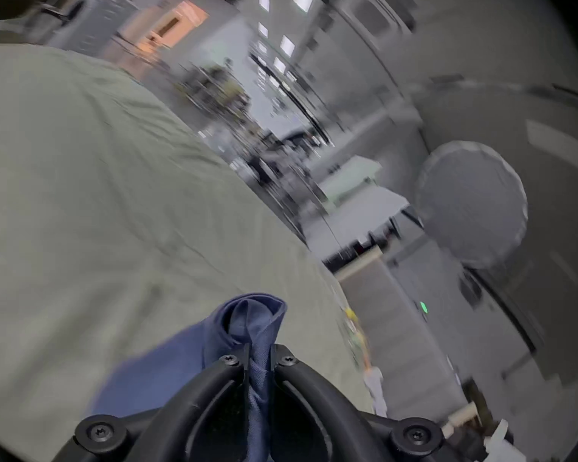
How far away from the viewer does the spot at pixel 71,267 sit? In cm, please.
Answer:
14.3 centimeters
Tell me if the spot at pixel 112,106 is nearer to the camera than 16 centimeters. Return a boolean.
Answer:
false
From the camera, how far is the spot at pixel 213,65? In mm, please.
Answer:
4561 millimeters
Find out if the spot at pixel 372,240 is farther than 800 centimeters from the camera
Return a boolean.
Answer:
false
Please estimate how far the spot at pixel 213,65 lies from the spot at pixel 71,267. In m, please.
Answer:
6.611 meters
